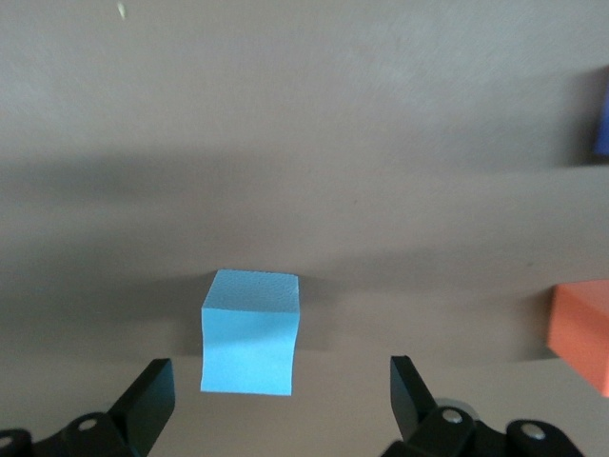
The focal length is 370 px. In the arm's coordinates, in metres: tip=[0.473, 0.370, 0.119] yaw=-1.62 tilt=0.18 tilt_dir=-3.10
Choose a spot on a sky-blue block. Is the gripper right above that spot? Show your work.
Sky-blue block: pixel (250, 311)
Going straight down, the gripper lands at: (288, 264)
Offset right in the image ~ -0.021 m
Offset up in the image ~ -0.004 m
Image right, in the arm's axes = (cos(yaw), sin(yaw)) = (cos(-1.62), sin(-1.62)) = (-0.049, -0.999)
Image up, in the arm's axes = (-sin(yaw), cos(yaw)) = (0.999, -0.049)
Move = offset right * image right + offset up * image up = -0.021 * (-0.049, -0.999) + (-0.004) * (0.999, -0.049) = (-0.003, 0.021) m
New position = tip + move = (0.473, 0.370) + (-0.003, 0.021) = (0.470, 0.391) m
Length of the move = sqrt((-0.003)**2 + 0.021**2) = 0.021 m
Lined up (within 0.02 m)? 0.021 >= 0.02, so no
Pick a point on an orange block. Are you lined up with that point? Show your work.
Orange block: pixel (578, 337)
Going straight down, the gripper lands at: (288, 264)
Offset right in the image ~ 0.214 m
Offset up in the image ~ -0.051 m
Image right, in the arm's axes = (cos(yaw), sin(yaw)) = (cos(-1.62), sin(-1.62)) = (-0.049, -0.999)
Image up, in the arm's axes = (-sin(yaw), cos(yaw)) = (0.999, -0.049)
Move = offset right * image right + offset up * image up = 0.214 * (-0.049, -0.999) + (-0.051) * (0.999, -0.049) = (-0.061, -0.211) m
New position = tip + move = (0.473, 0.370) + (-0.061, -0.211) = (0.412, 0.159) m
Length of the move = sqrt((-0.061)**2 + (-0.211)**2) = 0.220 m
Lined up (within 0.02 m)? 0.220 >= 0.02, so no
